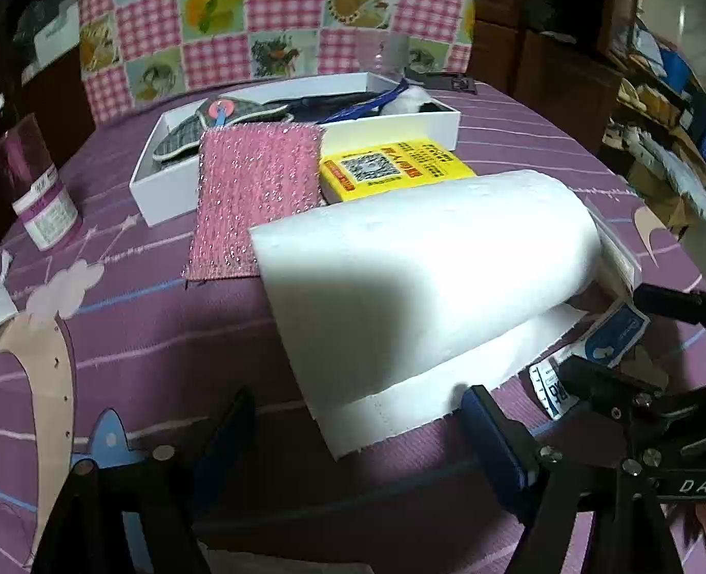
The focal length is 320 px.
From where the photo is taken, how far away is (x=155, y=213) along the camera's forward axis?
0.193 metres

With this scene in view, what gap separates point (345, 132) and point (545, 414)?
214 millimetres

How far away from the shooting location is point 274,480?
9.8cm

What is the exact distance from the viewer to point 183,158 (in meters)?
0.242

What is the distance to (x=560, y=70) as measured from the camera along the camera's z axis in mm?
480

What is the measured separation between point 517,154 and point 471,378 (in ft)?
0.870

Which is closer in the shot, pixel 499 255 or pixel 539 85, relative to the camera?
pixel 499 255

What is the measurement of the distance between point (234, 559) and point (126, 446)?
0.229 feet

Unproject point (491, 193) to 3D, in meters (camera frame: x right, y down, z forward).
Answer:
(0.054, -0.037, 0.111)

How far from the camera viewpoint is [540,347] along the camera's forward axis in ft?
0.405

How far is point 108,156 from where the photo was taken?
32.7 centimetres

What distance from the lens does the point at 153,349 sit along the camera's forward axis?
133 mm

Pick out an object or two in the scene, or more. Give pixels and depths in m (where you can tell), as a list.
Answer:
- pink glittery cloth [257,186]: 0.163 m
- purple bottle [37,186]
- yellow pack [396,166]: 0.201 m
- white box [298,109]: 0.285 m
- white paper roll [416,279]: 0.087 m

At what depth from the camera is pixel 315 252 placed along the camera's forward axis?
86 mm

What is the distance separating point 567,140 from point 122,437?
0.543 m

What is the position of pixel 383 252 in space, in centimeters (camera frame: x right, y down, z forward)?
(0.9, -1.0, 8.8)

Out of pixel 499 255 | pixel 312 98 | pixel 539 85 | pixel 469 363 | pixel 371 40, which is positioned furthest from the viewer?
pixel 539 85

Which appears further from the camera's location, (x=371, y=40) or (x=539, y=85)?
(x=539, y=85)
